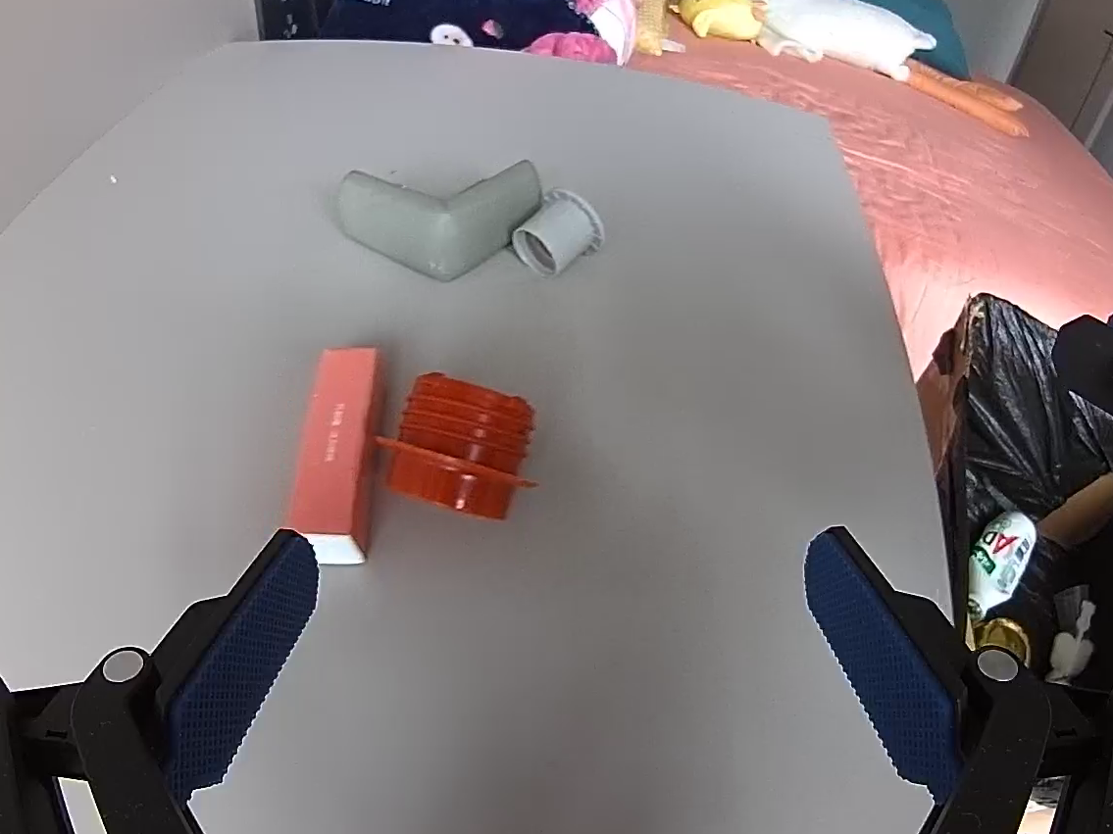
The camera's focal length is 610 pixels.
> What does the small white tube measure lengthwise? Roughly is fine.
4 centimetres
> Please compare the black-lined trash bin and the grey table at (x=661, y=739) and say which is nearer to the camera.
the grey table
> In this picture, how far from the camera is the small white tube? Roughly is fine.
23 centimetres
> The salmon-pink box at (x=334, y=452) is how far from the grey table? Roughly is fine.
12 centimetres
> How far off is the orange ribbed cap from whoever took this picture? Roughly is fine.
15 centimetres
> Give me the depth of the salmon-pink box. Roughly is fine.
16 centimetres
